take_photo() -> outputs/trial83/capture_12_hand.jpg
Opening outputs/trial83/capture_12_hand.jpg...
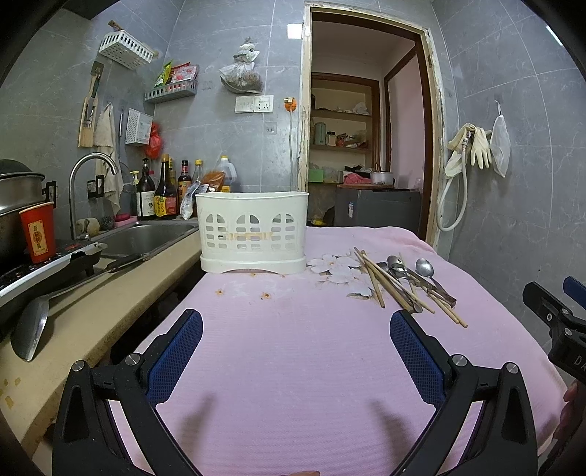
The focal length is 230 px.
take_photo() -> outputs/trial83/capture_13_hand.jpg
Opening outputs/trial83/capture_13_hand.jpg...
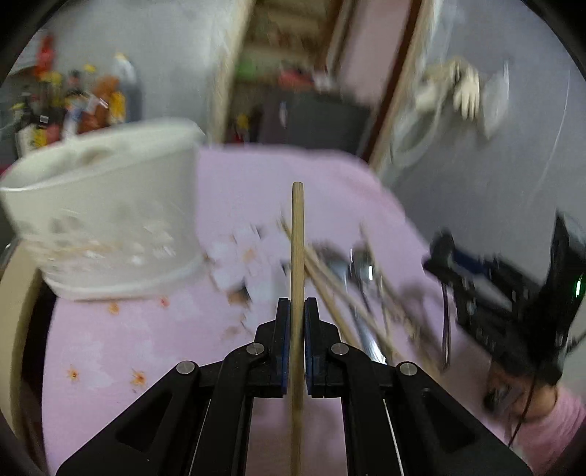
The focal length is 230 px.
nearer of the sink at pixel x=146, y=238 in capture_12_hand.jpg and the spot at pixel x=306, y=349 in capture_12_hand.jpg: spot at pixel x=306, y=349 in capture_12_hand.jpg
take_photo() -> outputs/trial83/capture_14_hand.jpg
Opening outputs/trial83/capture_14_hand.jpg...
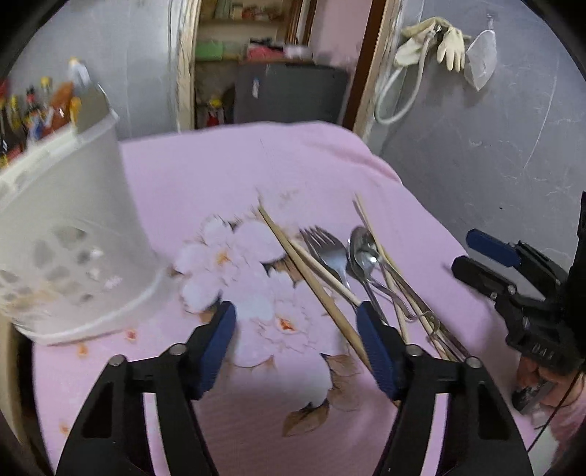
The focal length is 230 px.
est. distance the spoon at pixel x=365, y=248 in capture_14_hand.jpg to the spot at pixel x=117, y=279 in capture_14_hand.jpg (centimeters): 19
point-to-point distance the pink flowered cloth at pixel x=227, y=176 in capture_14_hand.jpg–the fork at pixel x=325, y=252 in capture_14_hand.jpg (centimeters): 15
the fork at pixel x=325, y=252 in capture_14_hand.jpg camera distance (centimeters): 19
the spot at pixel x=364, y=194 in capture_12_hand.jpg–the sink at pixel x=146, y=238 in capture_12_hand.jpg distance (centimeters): 118
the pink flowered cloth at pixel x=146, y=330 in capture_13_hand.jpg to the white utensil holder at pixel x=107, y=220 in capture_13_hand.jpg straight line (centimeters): 9
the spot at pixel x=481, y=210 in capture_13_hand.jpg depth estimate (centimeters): 57
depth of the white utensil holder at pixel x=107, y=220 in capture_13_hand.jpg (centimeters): 11
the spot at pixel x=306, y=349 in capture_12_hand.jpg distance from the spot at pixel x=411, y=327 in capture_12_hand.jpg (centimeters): 12
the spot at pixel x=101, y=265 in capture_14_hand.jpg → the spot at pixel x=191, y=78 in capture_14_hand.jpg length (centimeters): 68
